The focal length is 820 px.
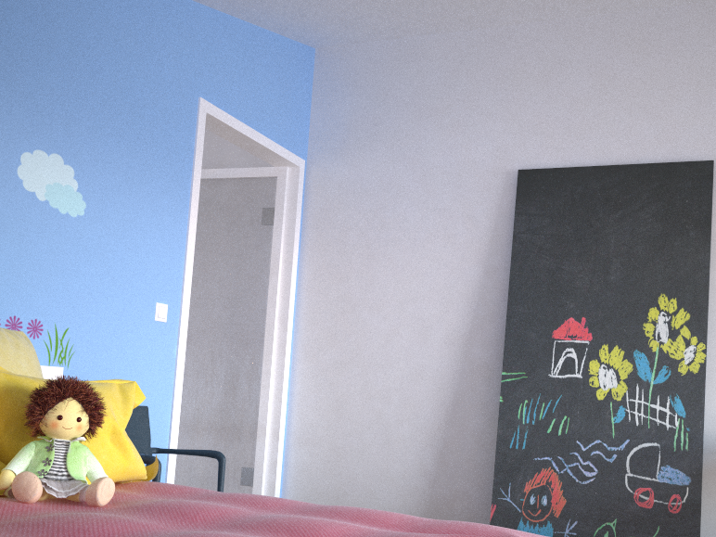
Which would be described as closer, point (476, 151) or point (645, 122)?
point (645, 122)

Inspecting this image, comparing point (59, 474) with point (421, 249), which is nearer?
point (59, 474)

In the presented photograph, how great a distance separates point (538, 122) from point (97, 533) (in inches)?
133

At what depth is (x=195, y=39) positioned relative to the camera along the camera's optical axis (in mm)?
3958

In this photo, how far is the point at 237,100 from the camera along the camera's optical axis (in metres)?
4.28

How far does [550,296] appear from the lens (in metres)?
4.08

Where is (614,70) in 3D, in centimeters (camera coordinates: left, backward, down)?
(-132, -425, -101)

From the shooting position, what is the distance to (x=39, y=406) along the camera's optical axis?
6.81ft

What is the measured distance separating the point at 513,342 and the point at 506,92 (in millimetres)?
1372

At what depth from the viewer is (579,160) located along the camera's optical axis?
424 centimetres

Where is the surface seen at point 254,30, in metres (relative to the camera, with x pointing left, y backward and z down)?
(0.54, -4.43, -1.24)

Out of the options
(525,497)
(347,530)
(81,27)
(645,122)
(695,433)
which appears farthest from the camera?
(645,122)

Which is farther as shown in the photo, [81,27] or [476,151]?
[476,151]

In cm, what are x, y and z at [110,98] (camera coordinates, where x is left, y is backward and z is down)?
(100, -344, -69)

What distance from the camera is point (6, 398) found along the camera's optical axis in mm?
2154

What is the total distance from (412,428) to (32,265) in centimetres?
216

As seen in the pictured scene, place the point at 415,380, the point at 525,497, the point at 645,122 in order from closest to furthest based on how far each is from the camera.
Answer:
the point at 525,497, the point at 645,122, the point at 415,380

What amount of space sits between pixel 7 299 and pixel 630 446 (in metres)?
2.72

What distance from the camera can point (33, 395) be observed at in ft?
6.87

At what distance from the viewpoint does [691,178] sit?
3.95m

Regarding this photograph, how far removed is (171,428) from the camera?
373 centimetres

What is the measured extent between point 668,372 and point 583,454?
550mm

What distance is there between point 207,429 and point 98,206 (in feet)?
6.02
